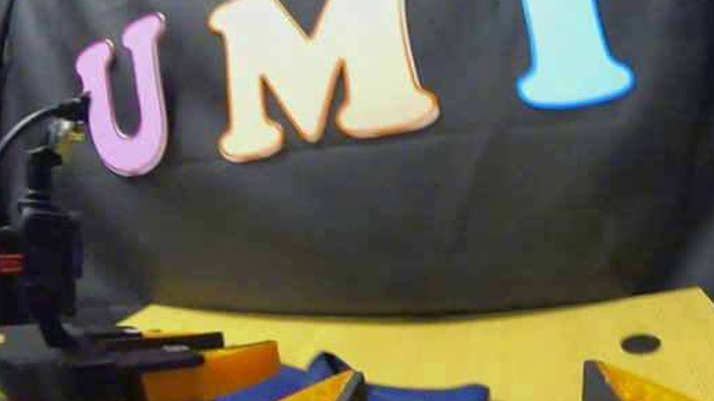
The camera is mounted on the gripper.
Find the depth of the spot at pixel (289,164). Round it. 71 centimetres
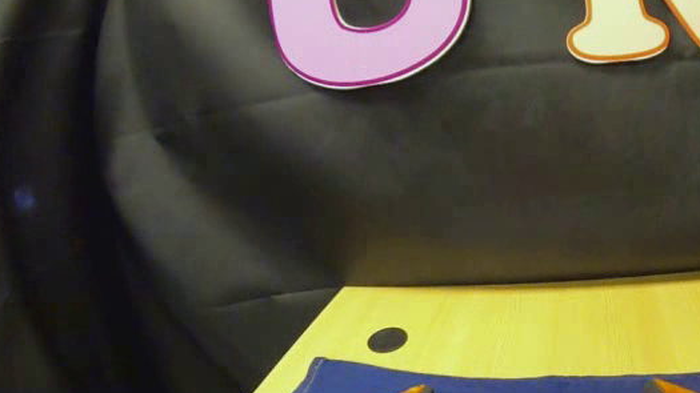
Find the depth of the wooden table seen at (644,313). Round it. 39 centimetres
